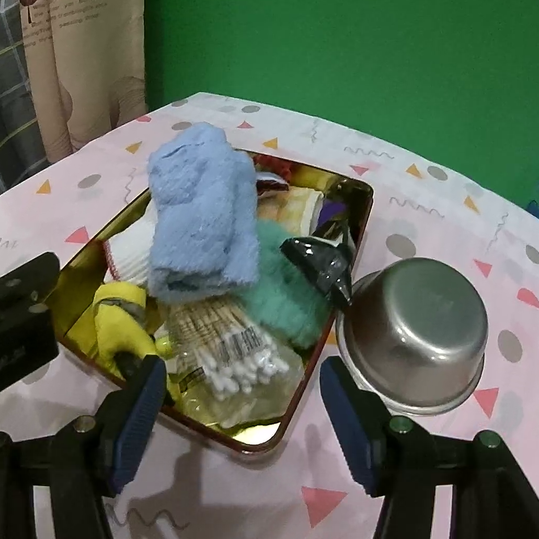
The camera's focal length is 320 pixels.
Question: Would the gripper, opening to 77mm, be wide enough for the blue towel at pixel column 205, row 249? Yes or no?
Answer: Yes

Question: Horizontal position check: is the blue towel at pixel column 205, row 249 right or left of the steel bowl at pixel column 411, row 332 in the image?
Answer: left

Question: Which way must the green fluffy cloth at pixel column 280, row 301 move to reach the steel bowl at pixel column 411, row 332, left or right?
Answer: right

